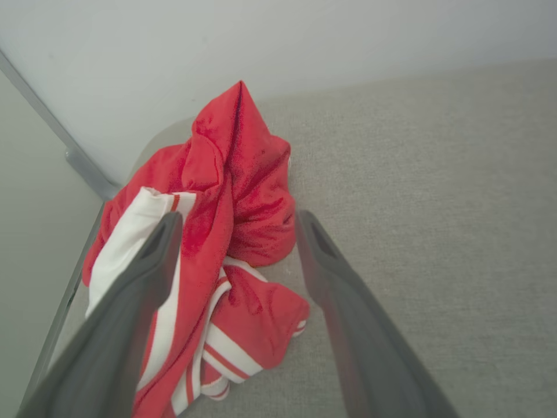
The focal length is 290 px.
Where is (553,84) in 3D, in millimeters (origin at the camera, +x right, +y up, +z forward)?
(292, 132, 307)

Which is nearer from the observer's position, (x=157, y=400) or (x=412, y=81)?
(x=157, y=400)

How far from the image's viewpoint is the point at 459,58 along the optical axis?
48.6 centimetres

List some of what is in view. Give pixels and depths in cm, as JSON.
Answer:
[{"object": "crumpled red-and-white garment", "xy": [251, 174], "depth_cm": 21.0}]

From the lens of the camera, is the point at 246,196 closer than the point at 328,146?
Yes

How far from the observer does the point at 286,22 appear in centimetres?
44.4

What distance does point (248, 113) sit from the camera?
20.9 cm

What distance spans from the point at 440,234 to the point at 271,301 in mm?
133

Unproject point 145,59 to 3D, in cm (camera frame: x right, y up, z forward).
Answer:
(-24.6, 27.7, 48.8)

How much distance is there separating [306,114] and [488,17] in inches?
13.72

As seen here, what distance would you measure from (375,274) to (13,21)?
2.281 feet

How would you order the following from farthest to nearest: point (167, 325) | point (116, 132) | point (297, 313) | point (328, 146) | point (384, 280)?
1. point (116, 132)
2. point (328, 146)
3. point (384, 280)
4. point (297, 313)
5. point (167, 325)

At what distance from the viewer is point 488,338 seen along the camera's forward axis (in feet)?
0.573

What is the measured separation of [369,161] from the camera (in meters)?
0.275

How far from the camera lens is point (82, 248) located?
25.44 inches

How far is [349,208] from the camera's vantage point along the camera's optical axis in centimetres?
24.5

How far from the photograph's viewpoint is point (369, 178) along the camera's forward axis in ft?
0.855

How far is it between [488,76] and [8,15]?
74.7 cm
